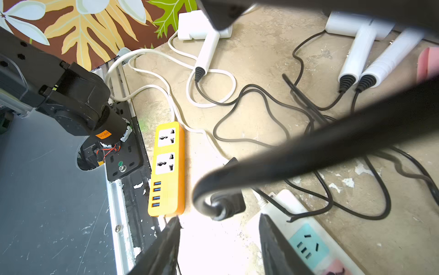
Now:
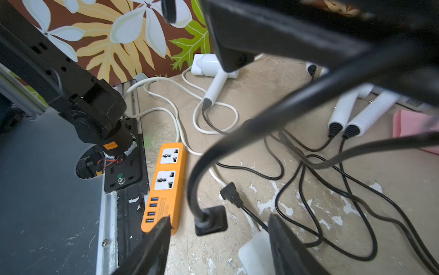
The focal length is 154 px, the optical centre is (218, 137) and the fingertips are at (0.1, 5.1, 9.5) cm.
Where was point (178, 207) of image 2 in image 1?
[182, 188]
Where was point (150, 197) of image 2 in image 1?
[152, 182]
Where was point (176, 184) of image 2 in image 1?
[177, 166]
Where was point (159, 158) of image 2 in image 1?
[156, 141]
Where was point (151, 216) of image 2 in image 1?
[156, 200]
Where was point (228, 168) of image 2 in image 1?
[229, 142]
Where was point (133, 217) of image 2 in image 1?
[140, 201]
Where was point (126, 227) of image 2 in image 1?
[135, 212]
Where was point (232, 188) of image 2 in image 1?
[235, 163]
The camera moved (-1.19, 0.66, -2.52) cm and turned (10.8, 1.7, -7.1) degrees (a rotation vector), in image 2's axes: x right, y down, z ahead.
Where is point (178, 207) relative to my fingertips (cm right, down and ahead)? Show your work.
In image 1: (182, 188)
Lens distortion: small, but non-square pixels can throw off triangulation
Depth by eye ≈ 27.0 cm
Right of the camera ≈ -7.0 cm
Down from the camera ≈ 11.5 cm
From the fingertips = (right, down, depth) − fingertips = (-7.0, 11.5, 27.0) − (0.1, 5.1, 9.5) = (-7.1, 6.4, 17.5) cm
Between the fingers? no
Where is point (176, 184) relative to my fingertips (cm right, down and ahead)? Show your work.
In image 1: (177, 166)
Lens distortion: small
With the camera's turn undone = (177, 166) rotated by (-10.8, -1.7, 7.1) degrees = (164, 192)
Parallax in x = 164 − 176 = -12 px
Pixels from centre = 164 − 218 = -54 px
Depth = (focal length × move right − pixels from centre × move ahead) ÷ parallax = (154 × (-1.19) − (-54) × (-2.52)) ÷ (-12) = (-183.26 − 136.08) ÷ (-12) = -319.34 ÷ (-12) = 26.6 cm
Right of the camera ≈ -7.2 cm
Down from the camera ≈ 7.6 cm
From the fingertips = (right, down, depth) − fingertips = (-7.2, 7.6, 26.6) − (0.1, 5.1, 9.5) = (-7.3, 2.5, 17.1) cm
Between the fingers? no
